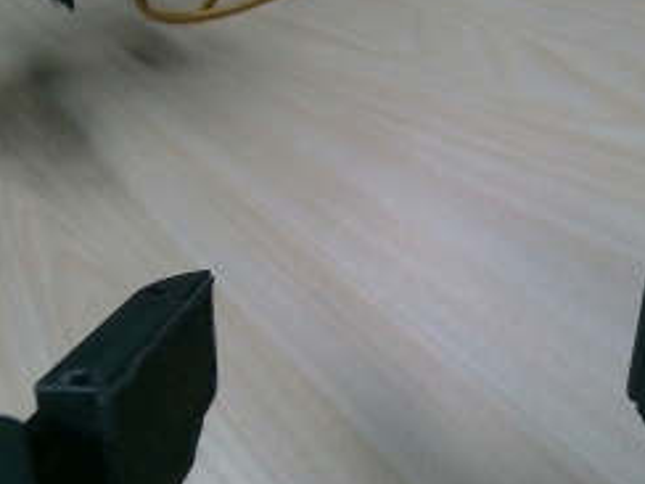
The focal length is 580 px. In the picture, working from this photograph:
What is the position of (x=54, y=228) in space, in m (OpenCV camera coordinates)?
(-0.113, -0.005, 0.253)

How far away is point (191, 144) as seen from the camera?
258mm

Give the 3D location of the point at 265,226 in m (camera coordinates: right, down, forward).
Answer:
(-0.020, -0.006, 0.208)

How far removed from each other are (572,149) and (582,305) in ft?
0.20

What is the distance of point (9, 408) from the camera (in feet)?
0.64

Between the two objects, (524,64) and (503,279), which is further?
(524,64)

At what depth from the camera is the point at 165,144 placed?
0.27 m

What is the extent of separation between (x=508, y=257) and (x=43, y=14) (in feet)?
1.32

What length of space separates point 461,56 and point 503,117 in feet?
0.14

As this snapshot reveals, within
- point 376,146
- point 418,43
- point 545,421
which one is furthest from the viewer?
point 418,43

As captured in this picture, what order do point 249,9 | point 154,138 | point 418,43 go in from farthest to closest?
point 249,9
point 154,138
point 418,43

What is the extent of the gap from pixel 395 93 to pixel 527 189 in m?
0.08

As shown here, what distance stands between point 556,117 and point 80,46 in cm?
30.0

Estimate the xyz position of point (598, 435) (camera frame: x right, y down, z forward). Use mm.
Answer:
(63, 44, 125)

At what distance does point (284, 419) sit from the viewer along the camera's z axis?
156 millimetres

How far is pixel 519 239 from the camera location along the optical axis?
0.17 m

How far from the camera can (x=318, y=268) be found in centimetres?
18.6

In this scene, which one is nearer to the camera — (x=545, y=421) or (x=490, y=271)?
(x=545, y=421)

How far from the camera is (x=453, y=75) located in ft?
0.74

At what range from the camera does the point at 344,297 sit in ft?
0.58

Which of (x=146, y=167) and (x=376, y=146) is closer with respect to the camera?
(x=376, y=146)

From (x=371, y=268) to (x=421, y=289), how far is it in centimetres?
1.9

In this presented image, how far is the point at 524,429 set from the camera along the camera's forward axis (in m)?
0.13
